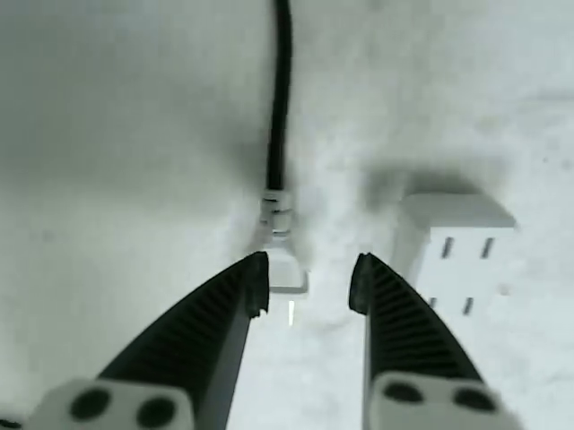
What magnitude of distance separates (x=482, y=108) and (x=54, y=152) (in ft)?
0.423

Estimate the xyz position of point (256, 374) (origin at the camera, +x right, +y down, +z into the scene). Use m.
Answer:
(-0.016, 0.064, 0.162)

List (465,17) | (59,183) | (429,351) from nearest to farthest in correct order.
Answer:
(429,351), (465,17), (59,183)

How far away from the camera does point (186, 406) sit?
7.2cm

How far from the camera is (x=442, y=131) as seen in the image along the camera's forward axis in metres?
0.121

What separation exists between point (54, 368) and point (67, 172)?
8.5 centimetres

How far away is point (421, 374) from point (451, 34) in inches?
3.44

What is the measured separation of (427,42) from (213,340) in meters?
0.095

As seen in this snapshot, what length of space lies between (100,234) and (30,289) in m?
0.037

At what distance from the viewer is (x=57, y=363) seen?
0.159m

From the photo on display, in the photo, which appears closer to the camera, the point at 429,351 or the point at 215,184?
the point at 429,351

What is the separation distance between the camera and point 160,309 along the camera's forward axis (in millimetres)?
149

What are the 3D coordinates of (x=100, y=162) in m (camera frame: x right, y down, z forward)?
(-0.061, -0.016, 0.125)

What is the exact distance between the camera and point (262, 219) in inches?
5.14

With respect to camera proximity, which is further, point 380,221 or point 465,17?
point 380,221

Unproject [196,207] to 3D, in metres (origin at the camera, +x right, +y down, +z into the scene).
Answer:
(-0.033, -0.003, 0.132)

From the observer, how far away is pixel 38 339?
15.4cm

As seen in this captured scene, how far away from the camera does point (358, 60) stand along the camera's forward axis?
11.3 centimetres

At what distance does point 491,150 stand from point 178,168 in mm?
96

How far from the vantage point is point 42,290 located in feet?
0.476

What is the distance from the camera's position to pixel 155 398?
7.3 centimetres

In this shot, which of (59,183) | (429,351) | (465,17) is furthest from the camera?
(59,183)

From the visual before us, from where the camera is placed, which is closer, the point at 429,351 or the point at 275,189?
the point at 429,351
